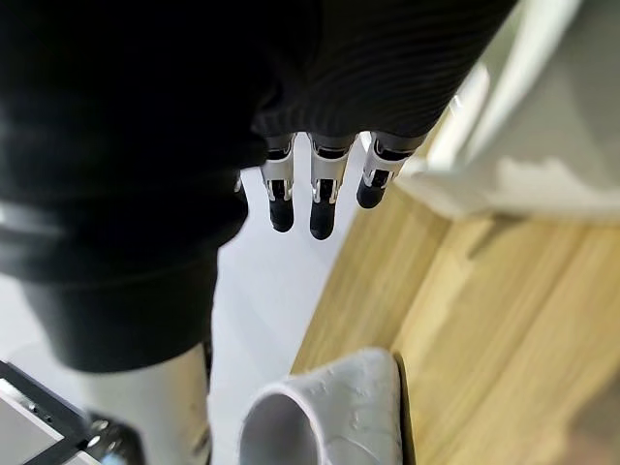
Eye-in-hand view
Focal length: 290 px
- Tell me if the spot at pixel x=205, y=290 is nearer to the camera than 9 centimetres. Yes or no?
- yes
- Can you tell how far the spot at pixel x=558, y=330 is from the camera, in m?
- Maybe 0.145 metres.
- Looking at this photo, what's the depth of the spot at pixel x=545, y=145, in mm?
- Around 114 millimetres.
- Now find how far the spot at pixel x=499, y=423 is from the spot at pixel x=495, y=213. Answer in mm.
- They're about 122 millimetres apart.
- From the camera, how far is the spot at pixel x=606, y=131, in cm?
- I'd say 9.7 centimetres.
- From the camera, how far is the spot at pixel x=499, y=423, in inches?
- 6.1 inches.
